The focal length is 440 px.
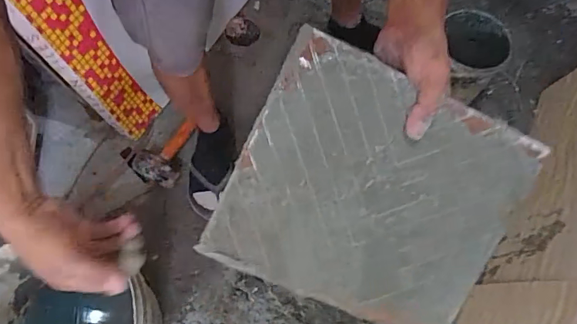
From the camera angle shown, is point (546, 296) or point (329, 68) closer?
point (329, 68)

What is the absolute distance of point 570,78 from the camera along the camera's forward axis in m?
1.219

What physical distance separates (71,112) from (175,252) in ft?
1.518

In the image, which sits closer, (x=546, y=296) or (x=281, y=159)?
(x=281, y=159)

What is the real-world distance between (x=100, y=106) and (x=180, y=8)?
462 millimetres

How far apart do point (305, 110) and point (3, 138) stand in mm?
290

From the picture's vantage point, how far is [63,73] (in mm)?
889

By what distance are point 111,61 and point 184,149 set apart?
10.78 inches

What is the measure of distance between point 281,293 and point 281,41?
2.481 feet

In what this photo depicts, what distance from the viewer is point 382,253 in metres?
0.492

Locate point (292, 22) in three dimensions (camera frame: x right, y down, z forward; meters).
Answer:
(0.012, -0.439, 1.361)

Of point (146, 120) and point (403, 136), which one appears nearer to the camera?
point (403, 136)

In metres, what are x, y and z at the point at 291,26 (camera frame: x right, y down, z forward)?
(0.008, -0.426, 1.361)

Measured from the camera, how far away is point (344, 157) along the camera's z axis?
0.459 metres

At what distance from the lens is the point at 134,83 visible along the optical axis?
3.461 ft

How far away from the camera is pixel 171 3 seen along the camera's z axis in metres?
0.621

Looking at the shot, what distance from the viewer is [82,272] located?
0.441m

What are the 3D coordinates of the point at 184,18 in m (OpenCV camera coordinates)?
(-0.154, -0.213, 0.638)

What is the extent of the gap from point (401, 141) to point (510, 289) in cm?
62.5

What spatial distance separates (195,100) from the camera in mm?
867

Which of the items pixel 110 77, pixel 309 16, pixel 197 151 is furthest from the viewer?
pixel 309 16

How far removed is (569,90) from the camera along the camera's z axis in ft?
3.890

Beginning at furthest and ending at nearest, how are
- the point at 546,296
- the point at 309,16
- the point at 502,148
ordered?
the point at 309,16, the point at 546,296, the point at 502,148
